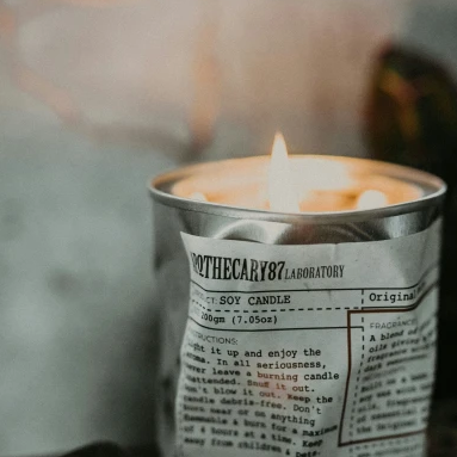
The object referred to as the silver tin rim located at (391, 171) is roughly 78 mm long.
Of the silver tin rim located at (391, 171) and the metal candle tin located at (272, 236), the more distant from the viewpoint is the silver tin rim.
